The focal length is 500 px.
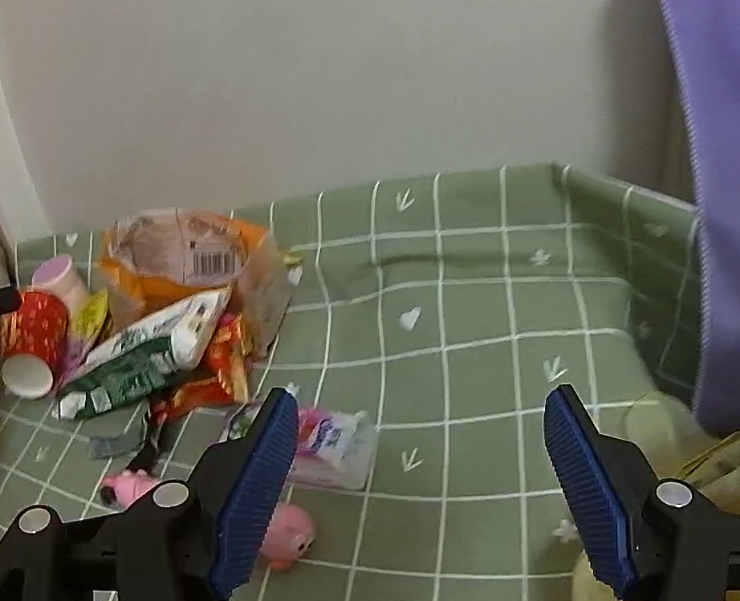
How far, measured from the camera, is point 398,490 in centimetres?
28.0

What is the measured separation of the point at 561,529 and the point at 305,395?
0.19 meters

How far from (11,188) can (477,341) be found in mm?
487

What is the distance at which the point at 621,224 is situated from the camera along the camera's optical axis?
290mm

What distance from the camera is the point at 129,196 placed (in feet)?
1.41

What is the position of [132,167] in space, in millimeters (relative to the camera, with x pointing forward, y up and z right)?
(410, 119, -222)

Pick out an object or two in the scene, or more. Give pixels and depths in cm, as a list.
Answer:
- tissue pack (332,444): 28.7 cm

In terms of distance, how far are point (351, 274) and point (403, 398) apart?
10.0cm

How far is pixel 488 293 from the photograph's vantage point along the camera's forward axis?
1.064 ft

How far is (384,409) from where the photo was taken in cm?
32.2

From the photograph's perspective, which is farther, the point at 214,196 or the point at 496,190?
the point at 214,196

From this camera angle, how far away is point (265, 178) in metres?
0.39

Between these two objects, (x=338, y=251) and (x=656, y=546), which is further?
(x=338, y=251)

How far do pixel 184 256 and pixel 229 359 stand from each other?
3.26 inches

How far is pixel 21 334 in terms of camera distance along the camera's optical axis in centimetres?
34.1

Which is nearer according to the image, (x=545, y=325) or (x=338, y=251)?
(x=545, y=325)

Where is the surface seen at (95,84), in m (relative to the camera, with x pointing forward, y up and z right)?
(0.363, 0.185, -0.249)

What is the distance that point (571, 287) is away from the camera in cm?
31.2
